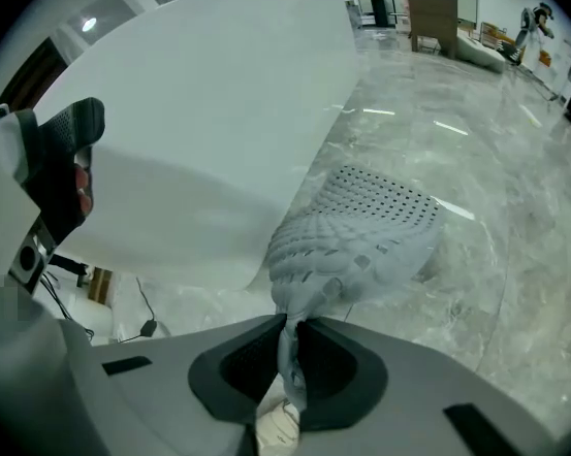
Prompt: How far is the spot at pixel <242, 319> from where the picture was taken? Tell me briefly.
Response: 44.5 centimeters from the camera.

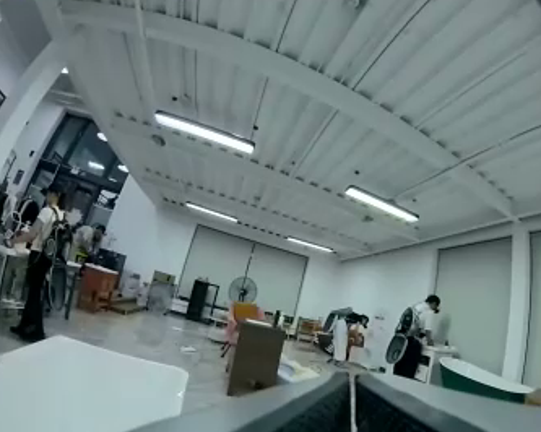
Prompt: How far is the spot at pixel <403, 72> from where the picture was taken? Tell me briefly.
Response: 168.6 centimeters from the camera.

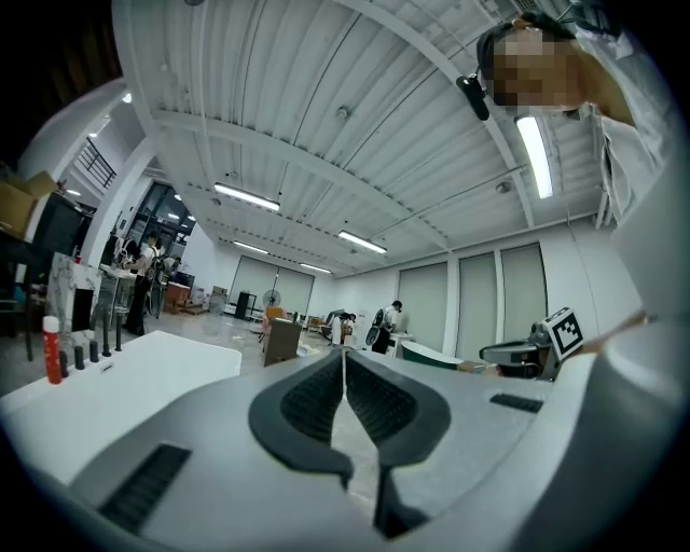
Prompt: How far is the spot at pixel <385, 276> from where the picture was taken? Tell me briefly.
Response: 515.0 centimeters from the camera.

